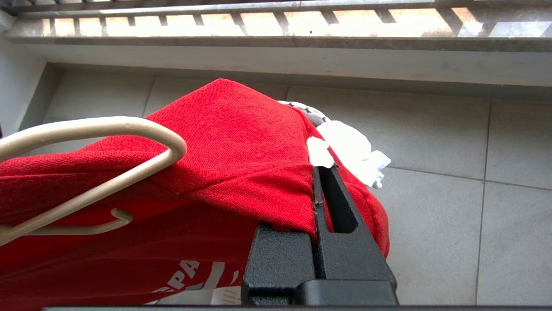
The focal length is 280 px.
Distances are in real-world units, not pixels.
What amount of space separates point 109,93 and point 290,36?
974mm

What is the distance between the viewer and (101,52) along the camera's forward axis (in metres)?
1.07

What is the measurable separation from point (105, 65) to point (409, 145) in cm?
126.2

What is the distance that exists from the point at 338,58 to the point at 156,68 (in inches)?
29.15

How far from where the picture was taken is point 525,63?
0.64 m

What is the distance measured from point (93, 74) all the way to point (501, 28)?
1.55 m

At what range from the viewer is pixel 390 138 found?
85.7 centimetres

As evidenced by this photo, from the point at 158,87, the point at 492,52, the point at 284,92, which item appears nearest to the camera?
the point at 492,52

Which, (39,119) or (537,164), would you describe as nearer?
(537,164)

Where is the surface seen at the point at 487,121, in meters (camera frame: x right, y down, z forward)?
(0.597, -0.094, 0.789)

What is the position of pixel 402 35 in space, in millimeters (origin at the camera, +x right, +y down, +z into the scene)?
(280, -268, 626)

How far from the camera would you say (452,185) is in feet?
2.54

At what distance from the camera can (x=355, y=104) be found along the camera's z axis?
91.6 centimetres

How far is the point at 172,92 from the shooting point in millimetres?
1159

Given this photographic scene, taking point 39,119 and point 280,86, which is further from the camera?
point 39,119

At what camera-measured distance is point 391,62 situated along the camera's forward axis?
74.7cm

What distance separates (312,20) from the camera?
70.4 cm

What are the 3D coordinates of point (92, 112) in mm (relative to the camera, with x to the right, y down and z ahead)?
(-852, -196, 1270)

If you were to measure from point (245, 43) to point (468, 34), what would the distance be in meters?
0.54

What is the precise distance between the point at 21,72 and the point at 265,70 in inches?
44.63

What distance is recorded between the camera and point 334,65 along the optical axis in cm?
83.1

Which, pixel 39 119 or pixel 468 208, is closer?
pixel 468 208

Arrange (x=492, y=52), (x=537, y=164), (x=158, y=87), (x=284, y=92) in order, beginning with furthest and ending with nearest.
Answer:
(x=158, y=87) → (x=284, y=92) → (x=537, y=164) → (x=492, y=52)
